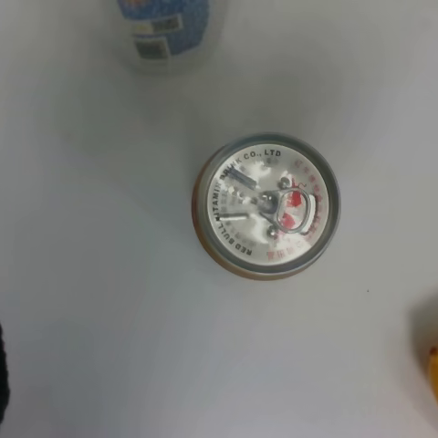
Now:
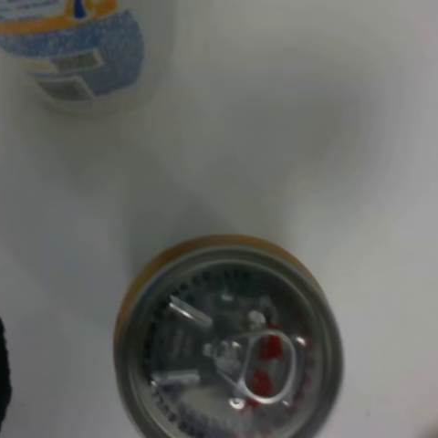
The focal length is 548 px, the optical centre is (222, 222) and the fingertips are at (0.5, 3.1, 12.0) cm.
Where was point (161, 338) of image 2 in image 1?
[224, 193]
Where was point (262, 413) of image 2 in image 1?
[288, 239]
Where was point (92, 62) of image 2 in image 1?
[175, 25]
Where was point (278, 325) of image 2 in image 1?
[299, 185]
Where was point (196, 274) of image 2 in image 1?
[246, 152]
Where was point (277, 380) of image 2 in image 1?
[298, 219]
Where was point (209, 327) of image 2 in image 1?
[254, 186]
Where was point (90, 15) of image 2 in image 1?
out of view
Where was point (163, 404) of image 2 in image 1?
[226, 233]
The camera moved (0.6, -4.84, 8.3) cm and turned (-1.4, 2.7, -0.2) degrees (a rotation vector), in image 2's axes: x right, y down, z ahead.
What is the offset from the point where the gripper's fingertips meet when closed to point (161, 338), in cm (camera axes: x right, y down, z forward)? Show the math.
Same point in image 1: (224, 193)
Lens distortion: small
With the camera's turn undone = (224, 193) rotated by (1.4, -2.7, 0.2) degrees = (198, 179)
Disparity in y = 179 − 338 = -159 px
Pixels from centre = 179 − 222 = -43 px
Depth = (focal length × move down − pixels from centre × move ahead) / disparity = (548 × (-4.84) − (-43) × 8.3) / (-159) = (-2652.32 − (-356.9)) / (-159) = -2295.42 / (-159) = 14.4 cm
Right of the camera = (x − centre x) × depth / focal length = (161 − 222) × 14.4 / 548 = -1.6 cm
Down from the camera = (y − centre y) × depth / focal length = (338 − 222) × 14.4 / 548 = 3.0 cm
From the fingertips = (right, down, depth) − fingertips = (-1.6, 3.0, 14.4) − (0.5, 3.1, 12.0) = (-2.1, -0.1, 2.4) cm
Between the fingers? no
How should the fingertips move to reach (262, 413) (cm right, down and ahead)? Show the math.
Same point in image 1: (288, 239)
Lens distortion: small
With the camera's turn undone = (288, 239) rotated by (1.4, -2.7, 0.2) degrees = (262, 226)
Disparity in y = 226 − 413 = -187 px
Pixels from centre = 226 − 222 = 4 px
Depth = (focal length × move down − pixels from centre × move ahead) / disparity = (548 × (-4.84) − 4 × 8.3) / (-187) = (-2652.32 − 33.2) / (-187) = -2685.52 / (-187) = 14.4 cm
Right of the camera = (x − centre x) × depth / focal length = (262 − 222) × 14.4 / 548 = 1.1 cm
Down from the camera = (y − centre y) × depth / focal length = (413 − 222) × 14.4 / 548 = 5.0 cm
From the fingertips = (right, down, depth) − fingertips = (1.1, 5.0, 14.4) − (0.5, 3.1, 12.0) = (0.6, 1.9, 2.4) cm
Between the fingers? no
